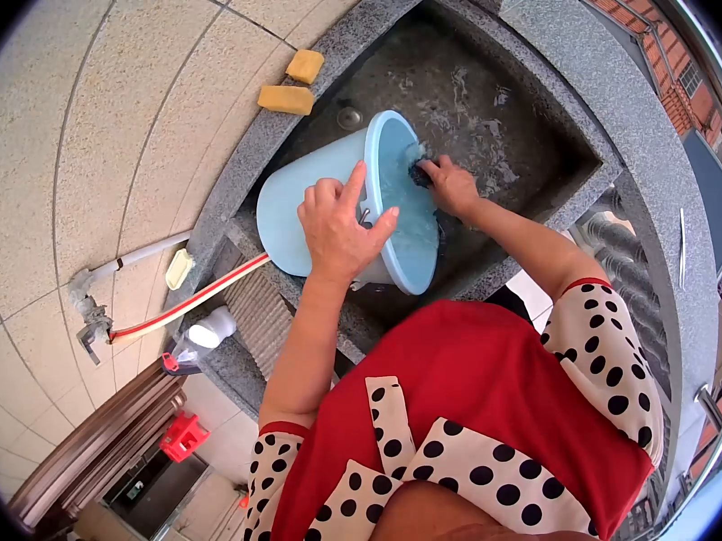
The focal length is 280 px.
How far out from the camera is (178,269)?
0.61 meters

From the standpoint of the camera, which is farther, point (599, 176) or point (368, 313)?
point (368, 313)

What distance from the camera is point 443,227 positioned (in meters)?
0.57

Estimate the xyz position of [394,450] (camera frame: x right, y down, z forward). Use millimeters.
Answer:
(28, 151, 198)

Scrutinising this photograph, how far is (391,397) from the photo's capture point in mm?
248

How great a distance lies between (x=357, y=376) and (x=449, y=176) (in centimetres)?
35.8

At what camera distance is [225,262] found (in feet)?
2.63

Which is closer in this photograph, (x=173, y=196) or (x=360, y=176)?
(x=360, y=176)

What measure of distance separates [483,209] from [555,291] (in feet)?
0.55

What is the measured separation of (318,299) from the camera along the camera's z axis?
1.081 feet

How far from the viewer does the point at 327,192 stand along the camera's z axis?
0.33 m

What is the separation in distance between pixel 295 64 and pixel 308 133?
9.16 inches

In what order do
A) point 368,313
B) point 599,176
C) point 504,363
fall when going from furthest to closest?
1. point 368,313
2. point 599,176
3. point 504,363

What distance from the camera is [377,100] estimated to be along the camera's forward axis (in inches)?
21.87

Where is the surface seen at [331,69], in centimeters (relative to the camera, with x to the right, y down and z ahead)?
(-5.3, -35.4, 39.5)

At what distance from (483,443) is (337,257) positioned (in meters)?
0.25

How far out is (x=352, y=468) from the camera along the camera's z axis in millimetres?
191

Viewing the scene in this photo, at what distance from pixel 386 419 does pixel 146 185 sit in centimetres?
51.0

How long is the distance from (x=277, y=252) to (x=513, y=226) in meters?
0.42

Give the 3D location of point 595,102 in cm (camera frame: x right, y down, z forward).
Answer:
(39.8, -28.9, 27.7)

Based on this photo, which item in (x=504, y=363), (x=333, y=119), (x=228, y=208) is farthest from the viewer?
(x=333, y=119)

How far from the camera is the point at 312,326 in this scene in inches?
13.01

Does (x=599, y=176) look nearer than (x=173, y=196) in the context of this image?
Yes
